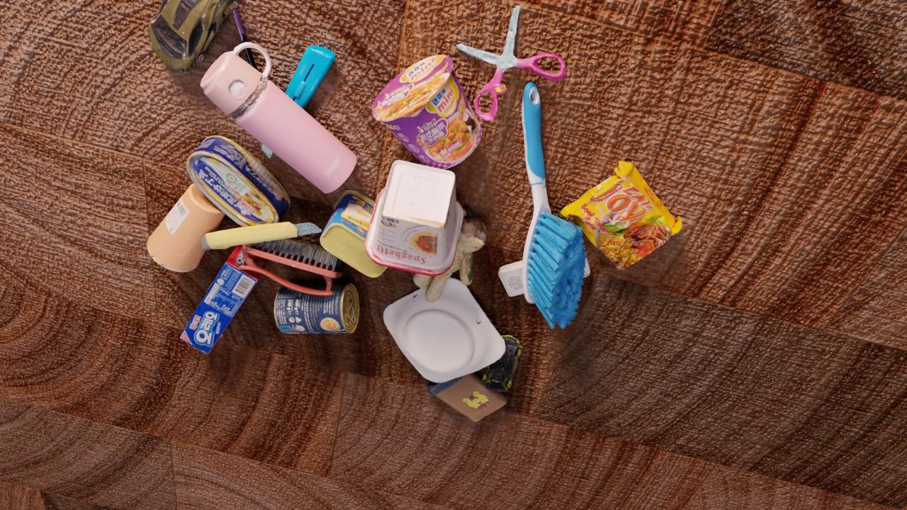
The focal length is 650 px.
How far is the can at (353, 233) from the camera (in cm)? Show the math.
Edge pixels: (323, 229), (386, 267)
Actual span parallel to the image plane: about 10.2 cm
Apparent span = sqrt((386 - 323)^2 + (267 - 229)^2) = 74 px
Depth = focal length * actual span / apparent span = 650 * 10.2 / 74 = 89.6 cm
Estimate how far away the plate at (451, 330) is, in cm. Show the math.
Edge pixels: (415, 290), (471, 374)
Actual span parallel to the image plane: about 15.4 cm
Apparent span = sqrt((471 - 415)^2 + (374 - 290)^2) = 101 px
Depth = focal length * actual span / apparent span = 650 * 15.4 / 101 = 99.1 cm
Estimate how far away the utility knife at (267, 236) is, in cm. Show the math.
Edge pixels: (201, 244), (317, 226)
Actual span parallel to the image plane: about 16.1 cm
Apparent span = sqrt((317 - 201)^2 + (244 - 226)^2) = 117 px
Depth = focal length * actual span / apparent span = 650 * 16.1 / 117 = 89.4 cm
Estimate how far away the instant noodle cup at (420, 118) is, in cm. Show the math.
Edge pixels: (397, 75), (475, 149)
Actual span parallel to the image plane: about 12.7 cm
Apparent span = sqrt((475 - 397)^2 + (149 - 75)^2) = 108 px
Depth = focal length * actual span / apparent span = 650 * 12.7 / 108 = 76.4 cm
